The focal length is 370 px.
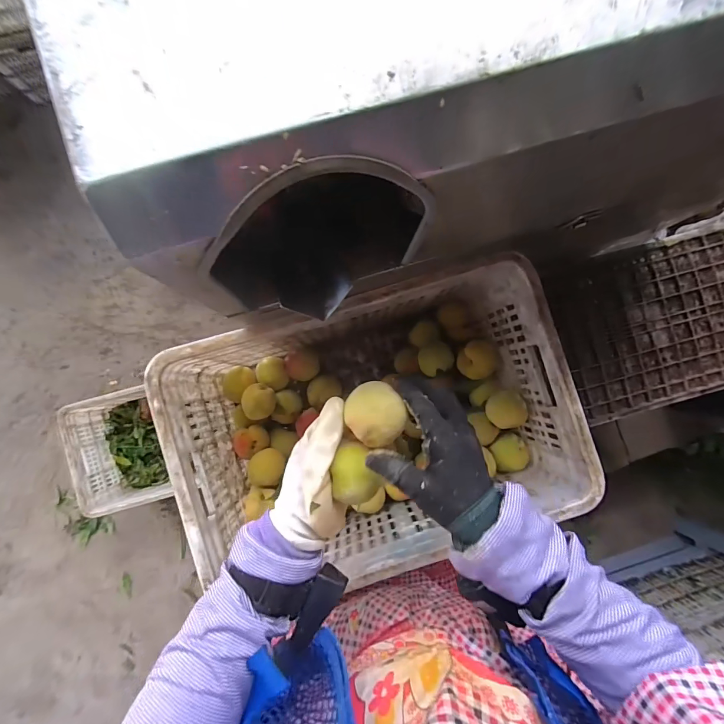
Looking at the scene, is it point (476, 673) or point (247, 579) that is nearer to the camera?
point (476, 673)

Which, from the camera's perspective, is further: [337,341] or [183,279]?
[337,341]

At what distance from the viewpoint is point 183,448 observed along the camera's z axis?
49.1 cm

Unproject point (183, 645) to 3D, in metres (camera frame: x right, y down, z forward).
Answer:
(-0.151, 0.240, 0.315)

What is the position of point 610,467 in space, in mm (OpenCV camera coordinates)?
(958, 406, 1433)

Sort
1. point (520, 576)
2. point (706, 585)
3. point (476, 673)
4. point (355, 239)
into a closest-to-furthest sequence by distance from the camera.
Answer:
point (476, 673), point (520, 576), point (355, 239), point (706, 585)

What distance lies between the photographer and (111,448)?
4.509 ft

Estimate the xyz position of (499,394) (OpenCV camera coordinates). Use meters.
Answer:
(0.229, 0.054, 0.619)

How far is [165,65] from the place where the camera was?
0.195 metres

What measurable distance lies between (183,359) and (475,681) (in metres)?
0.449

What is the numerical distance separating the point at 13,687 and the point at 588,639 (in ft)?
7.061

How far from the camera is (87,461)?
1254 mm

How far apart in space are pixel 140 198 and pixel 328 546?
0.535m

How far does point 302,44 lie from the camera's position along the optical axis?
200 mm

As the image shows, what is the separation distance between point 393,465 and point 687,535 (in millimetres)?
1968

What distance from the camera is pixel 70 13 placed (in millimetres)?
194

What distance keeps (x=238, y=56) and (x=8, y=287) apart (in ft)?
6.702

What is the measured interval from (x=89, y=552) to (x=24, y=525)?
0.897 feet

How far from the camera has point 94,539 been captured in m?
1.442

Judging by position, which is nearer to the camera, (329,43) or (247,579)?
(329,43)

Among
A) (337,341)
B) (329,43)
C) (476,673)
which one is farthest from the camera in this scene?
(337,341)

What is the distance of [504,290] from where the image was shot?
0.580 meters

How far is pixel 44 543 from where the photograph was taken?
145.1 centimetres
